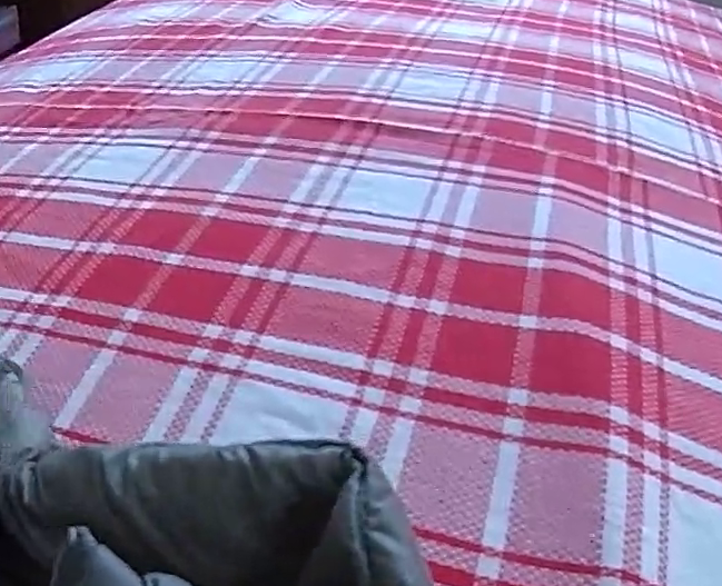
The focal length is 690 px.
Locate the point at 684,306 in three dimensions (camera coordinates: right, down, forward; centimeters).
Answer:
(14.8, 0.0, 29.1)

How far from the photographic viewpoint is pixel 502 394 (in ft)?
0.811

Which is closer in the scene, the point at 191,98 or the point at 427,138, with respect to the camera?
the point at 427,138

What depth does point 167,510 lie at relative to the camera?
0.136 meters

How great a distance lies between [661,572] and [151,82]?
47.4 centimetres

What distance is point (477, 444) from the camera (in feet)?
0.757

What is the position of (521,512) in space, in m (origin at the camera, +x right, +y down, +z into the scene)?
(0.052, 0.070, 0.208)

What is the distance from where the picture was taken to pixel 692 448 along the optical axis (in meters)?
0.226

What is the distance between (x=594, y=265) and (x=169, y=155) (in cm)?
24.8

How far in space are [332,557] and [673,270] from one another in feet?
0.854

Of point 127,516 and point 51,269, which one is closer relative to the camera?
point 127,516

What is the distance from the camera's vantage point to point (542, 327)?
27.2 cm

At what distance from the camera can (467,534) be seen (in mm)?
204

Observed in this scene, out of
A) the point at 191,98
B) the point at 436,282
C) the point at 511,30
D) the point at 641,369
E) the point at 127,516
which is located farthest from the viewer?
the point at 511,30

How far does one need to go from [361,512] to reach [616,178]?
324 mm

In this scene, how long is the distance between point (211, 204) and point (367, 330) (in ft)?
0.417

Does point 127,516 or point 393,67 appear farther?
point 393,67

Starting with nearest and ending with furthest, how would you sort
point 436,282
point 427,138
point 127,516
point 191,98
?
point 127,516 → point 436,282 → point 427,138 → point 191,98

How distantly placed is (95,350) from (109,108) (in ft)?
0.858

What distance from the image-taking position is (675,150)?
16.64 inches

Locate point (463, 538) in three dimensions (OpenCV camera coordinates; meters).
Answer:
(0.032, 0.076, 0.203)

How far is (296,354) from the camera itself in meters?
0.266

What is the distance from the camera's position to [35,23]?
1.703 metres
